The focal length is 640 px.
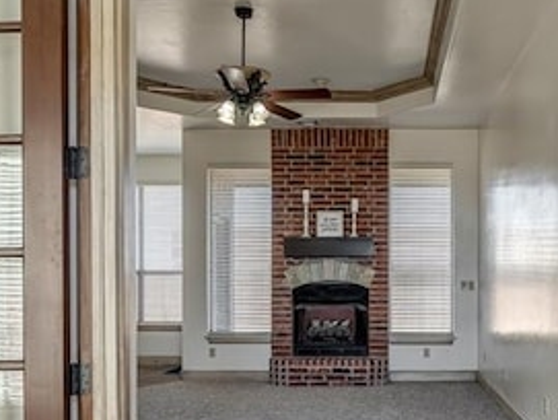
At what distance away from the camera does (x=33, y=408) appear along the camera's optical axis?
1.98 m

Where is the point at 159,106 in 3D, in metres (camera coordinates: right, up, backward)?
(-1.08, 0.95, -6.47)

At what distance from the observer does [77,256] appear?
6.69ft

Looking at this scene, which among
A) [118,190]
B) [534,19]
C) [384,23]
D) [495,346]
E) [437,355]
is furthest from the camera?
[437,355]

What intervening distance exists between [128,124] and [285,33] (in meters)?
3.13

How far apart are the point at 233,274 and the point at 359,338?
5.16 feet

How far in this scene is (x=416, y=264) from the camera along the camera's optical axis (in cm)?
696

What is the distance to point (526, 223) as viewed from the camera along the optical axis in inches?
176

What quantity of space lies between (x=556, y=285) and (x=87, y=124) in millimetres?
2766

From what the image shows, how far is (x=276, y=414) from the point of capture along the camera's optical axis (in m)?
5.26

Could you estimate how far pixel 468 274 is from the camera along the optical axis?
22.5ft

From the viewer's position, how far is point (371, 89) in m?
6.36

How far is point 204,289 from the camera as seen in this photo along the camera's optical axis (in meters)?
7.33

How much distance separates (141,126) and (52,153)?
18.0 ft

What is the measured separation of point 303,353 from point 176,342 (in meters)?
2.31

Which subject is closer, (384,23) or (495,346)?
(384,23)

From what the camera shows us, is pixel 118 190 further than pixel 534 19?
No

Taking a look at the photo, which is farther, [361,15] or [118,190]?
[361,15]

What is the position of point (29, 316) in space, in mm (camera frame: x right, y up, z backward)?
(-716, -321, -2009)

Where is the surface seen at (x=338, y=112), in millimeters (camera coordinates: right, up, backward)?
(626, 958, -6557)

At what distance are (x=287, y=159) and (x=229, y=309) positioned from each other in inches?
70.1

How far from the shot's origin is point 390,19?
4650 mm

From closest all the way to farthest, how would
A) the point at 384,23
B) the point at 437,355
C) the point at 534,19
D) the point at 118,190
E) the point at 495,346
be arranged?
1. the point at 118,190
2. the point at 534,19
3. the point at 384,23
4. the point at 495,346
5. the point at 437,355
